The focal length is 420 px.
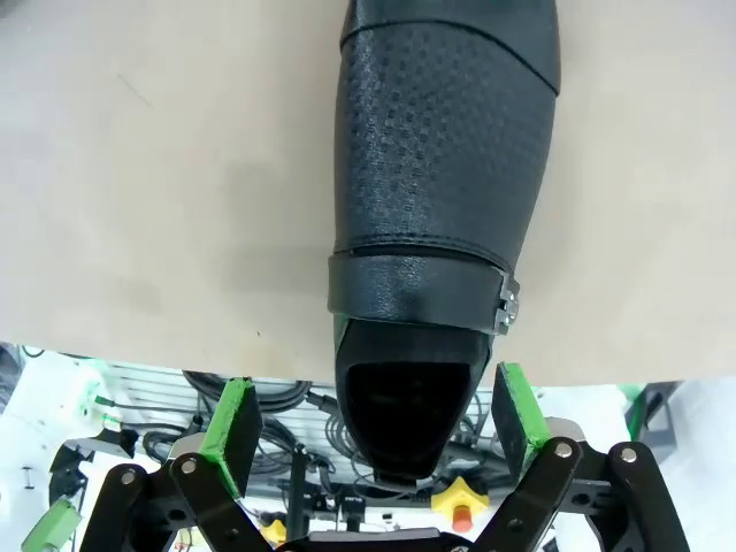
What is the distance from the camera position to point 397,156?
0.13m

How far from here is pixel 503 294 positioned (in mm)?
144

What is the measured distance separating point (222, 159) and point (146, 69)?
0.06 meters

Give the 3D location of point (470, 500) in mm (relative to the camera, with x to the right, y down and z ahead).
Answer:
(180, 378, 654)

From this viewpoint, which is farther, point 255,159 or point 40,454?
point 40,454

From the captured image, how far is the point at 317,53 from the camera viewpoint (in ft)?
0.52

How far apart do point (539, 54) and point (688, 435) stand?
80.71 inches

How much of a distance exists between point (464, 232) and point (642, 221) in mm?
143

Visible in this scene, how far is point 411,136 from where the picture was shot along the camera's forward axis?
12.8cm

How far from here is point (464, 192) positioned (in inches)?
5.15

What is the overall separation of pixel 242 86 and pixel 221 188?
0.186 feet

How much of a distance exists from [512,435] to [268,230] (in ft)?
0.54

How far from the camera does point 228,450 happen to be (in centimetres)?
10.3

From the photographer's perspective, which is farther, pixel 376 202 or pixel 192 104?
pixel 192 104

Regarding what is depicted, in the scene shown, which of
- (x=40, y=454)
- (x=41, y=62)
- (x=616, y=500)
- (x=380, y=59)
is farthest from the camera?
(x=40, y=454)

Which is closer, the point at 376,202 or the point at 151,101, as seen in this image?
the point at 376,202

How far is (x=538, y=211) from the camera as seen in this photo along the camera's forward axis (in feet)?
0.66

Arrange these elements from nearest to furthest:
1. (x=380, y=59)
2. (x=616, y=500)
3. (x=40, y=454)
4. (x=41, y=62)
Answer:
(x=616, y=500)
(x=380, y=59)
(x=41, y=62)
(x=40, y=454)

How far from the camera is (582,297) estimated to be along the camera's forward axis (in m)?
0.24

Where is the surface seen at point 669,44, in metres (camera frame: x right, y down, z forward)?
(0.141, -0.113, 0.134)

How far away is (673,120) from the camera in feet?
0.52

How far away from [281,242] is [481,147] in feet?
0.43

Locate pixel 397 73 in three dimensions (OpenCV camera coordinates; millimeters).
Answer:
(9, -70, 124)
